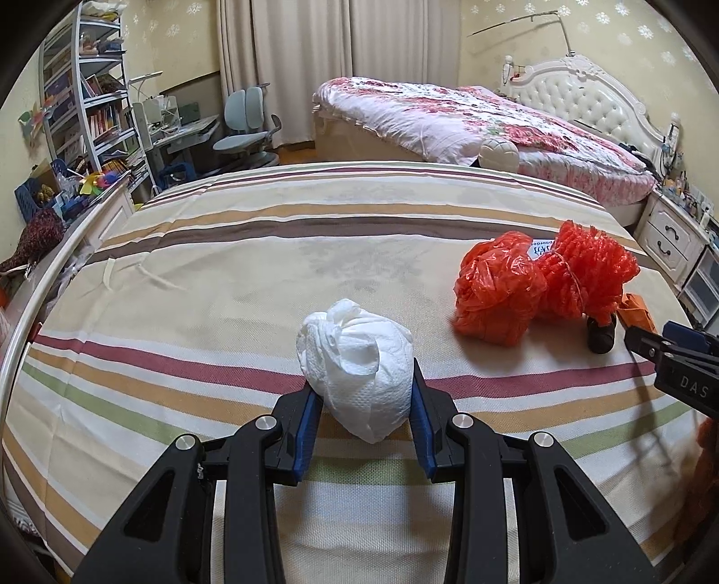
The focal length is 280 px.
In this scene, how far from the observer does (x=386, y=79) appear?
2.11m

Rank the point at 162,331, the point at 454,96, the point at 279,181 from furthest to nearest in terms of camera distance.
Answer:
the point at 454,96 → the point at 279,181 → the point at 162,331

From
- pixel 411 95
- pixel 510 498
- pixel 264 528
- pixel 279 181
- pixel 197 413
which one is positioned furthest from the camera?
pixel 411 95

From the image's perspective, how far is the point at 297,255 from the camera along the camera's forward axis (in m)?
0.20

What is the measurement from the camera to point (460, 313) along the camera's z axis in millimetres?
141

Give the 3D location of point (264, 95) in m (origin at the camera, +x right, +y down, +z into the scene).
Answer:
(-0.867, -1.826, 1.807)

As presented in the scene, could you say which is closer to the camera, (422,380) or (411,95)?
(422,380)

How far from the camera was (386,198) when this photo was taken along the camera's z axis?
0.26 meters

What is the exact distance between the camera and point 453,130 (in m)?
0.54

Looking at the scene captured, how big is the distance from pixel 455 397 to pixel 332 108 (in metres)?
1.52

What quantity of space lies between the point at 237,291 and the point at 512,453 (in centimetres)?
17.9

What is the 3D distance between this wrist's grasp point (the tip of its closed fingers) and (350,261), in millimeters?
90

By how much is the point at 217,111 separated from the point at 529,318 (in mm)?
2878

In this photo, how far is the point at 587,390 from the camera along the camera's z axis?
0.11 m

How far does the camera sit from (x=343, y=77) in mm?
1437

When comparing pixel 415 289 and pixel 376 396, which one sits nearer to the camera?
pixel 376 396

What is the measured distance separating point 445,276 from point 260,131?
2.44m

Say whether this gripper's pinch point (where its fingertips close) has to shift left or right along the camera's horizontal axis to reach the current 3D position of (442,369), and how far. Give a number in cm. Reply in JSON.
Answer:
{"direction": "right", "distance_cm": 4.0}

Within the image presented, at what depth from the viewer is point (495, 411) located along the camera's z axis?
11.5 cm

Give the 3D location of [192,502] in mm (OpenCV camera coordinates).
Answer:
(-42, 49, 44)

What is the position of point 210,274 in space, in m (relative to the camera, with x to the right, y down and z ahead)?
(-0.119, -0.021, 0.190)

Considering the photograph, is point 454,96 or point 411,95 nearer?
point 411,95

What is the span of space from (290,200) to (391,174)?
12.7 cm

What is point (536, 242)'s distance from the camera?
0.19m

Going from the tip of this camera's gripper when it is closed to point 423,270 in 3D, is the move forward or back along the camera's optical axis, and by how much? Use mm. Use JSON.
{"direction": "forward", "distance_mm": 54}

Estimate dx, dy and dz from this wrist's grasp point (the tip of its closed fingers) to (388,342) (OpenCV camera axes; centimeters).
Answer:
(0.9, -2.0, -3.3)

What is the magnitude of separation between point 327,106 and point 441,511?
172.5cm
